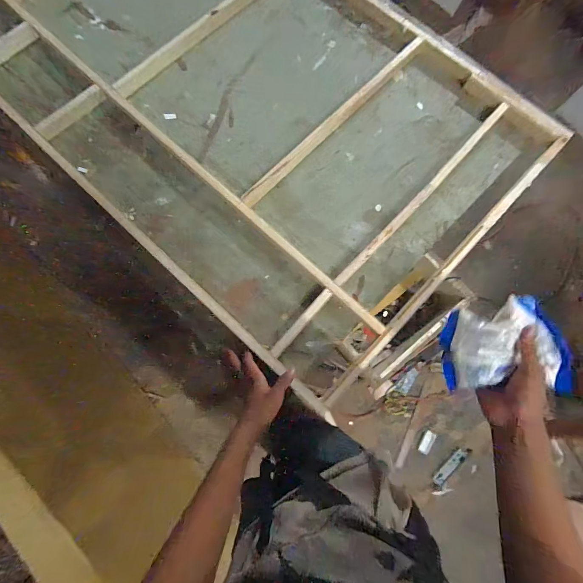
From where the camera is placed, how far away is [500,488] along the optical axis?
0.407 meters

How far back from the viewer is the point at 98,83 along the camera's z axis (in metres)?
0.722

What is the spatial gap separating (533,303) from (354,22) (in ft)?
2.646

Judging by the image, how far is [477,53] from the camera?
6.586 feet

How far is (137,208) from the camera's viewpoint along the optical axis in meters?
0.672

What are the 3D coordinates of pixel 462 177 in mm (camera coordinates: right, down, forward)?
(371, -246, 693)

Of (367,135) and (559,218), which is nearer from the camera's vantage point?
(367,135)

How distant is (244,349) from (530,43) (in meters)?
2.509

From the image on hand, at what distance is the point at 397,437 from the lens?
1.371 m

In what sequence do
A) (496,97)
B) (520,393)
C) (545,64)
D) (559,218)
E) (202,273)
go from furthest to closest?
(545,64) → (559,218) → (496,97) → (202,273) → (520,393)

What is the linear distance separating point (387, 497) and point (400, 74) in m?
0.880

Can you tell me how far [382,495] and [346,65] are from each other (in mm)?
901

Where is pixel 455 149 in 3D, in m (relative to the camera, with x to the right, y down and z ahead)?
(0.356, -0.308, 0.696)

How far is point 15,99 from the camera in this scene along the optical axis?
742 millimetres

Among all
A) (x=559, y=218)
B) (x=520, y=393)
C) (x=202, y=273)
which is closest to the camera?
(x=520, y=393)

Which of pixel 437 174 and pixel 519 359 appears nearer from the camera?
pixel 519 359

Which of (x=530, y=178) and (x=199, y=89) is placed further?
(x=199, y=89)

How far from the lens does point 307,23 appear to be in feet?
2.674

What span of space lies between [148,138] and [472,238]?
719 millimetres

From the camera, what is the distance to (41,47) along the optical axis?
81.3 centimetres

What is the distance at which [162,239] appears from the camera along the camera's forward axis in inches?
25.78

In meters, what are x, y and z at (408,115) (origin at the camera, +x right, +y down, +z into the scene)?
(0.268, -0.404, 0.738)

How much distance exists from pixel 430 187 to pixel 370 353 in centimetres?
37.3
